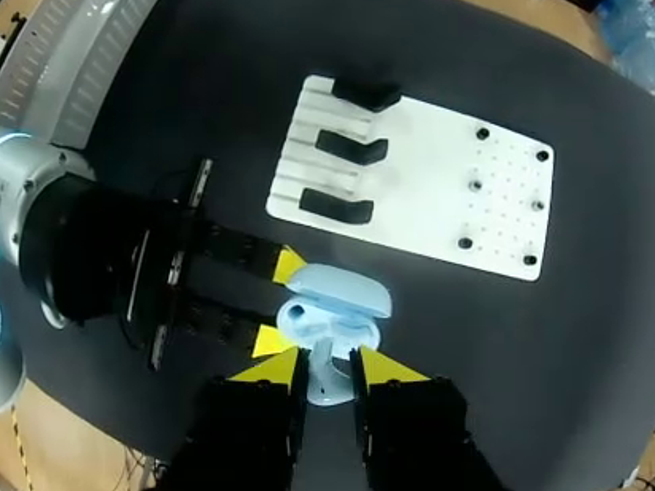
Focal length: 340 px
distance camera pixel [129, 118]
0.342m.

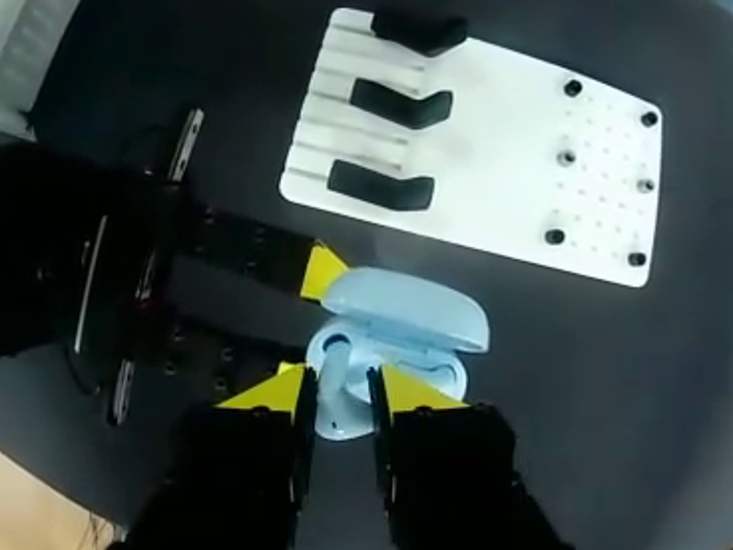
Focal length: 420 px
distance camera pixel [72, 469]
0.294m.

